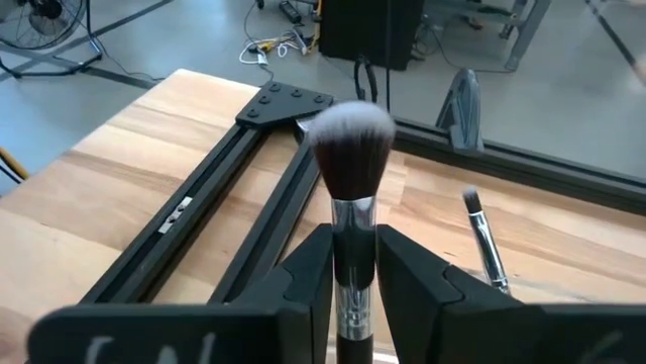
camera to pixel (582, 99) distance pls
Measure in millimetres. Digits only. 2081
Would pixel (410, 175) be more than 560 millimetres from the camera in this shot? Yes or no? No.
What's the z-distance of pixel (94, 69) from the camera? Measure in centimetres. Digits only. 192.3
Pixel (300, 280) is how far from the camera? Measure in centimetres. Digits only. 6.8
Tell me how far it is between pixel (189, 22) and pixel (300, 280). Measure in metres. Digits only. 2.873
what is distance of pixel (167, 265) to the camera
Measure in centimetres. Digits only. 18.2
